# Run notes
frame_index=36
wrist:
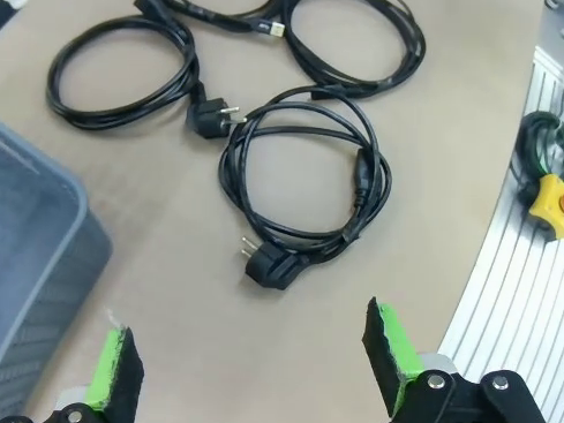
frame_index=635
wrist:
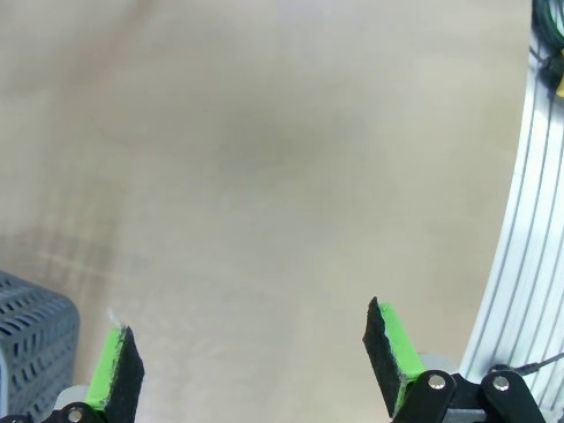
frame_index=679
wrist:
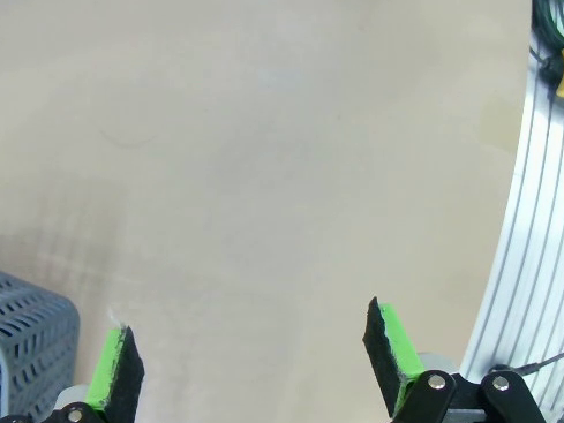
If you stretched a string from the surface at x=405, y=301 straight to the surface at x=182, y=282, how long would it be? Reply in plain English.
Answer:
Just about 0.170 metres.
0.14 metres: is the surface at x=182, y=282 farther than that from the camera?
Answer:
Yes.
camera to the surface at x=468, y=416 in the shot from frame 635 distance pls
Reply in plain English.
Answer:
I'd estimate 0.088 metres.
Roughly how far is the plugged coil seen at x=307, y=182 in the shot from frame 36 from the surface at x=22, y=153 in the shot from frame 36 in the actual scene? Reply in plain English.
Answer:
Just about 0.252 metres.
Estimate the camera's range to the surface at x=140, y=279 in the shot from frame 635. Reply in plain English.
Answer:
0.298 metres or so.
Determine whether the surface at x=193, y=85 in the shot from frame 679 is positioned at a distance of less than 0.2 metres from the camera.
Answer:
No.
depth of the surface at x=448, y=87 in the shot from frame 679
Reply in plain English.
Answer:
Approximately 0.314 metres.
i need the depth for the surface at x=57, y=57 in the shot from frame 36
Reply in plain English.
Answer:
Roughly 0.378 metres.
